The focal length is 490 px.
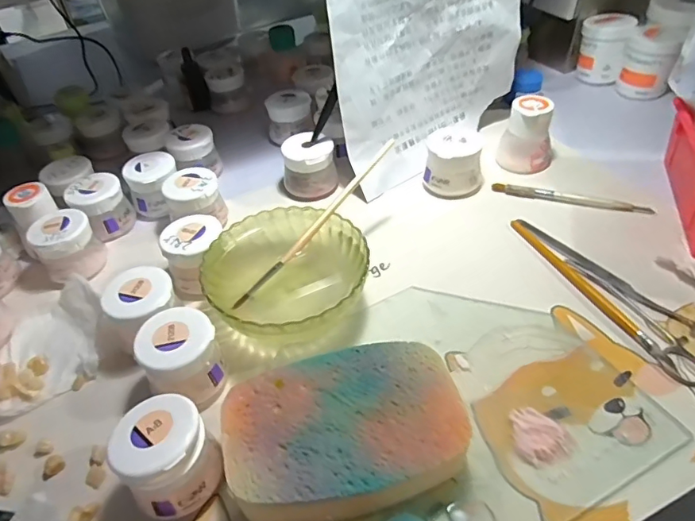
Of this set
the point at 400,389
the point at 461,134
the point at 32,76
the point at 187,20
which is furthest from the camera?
the point at 187,20

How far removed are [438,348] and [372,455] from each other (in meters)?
0.112

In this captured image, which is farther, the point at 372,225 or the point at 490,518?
the point at 372,225

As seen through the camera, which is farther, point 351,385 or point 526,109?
point 526,109

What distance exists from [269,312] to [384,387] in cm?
11.6

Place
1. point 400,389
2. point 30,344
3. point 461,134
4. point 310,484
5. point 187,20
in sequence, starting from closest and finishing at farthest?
1. point 310,484
2. point 400,389
3. point 30,344
4. point 461,134
5. point 187,20

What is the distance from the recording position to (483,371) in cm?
33.9

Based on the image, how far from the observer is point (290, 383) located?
30.0 centimetres

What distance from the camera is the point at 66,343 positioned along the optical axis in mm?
374

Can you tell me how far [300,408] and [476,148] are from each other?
0.295 m

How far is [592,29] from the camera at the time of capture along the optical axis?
0.598 metres

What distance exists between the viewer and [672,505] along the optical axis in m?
0.277

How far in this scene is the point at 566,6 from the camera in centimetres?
61.9

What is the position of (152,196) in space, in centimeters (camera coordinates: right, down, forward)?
(-18.9, -6.2, 46.8)

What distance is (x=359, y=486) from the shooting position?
0.252 m

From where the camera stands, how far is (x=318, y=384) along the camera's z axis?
298mm

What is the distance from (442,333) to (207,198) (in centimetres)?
23.7

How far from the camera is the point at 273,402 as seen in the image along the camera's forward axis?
0.953ft

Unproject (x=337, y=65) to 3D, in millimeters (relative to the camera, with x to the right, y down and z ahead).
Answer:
(-9, -166, 420)

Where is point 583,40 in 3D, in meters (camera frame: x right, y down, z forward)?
(0.285, -0.268, 0.617)

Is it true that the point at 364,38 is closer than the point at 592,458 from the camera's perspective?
No

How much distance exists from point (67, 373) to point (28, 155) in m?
0.315

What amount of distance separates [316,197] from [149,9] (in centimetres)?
50.3
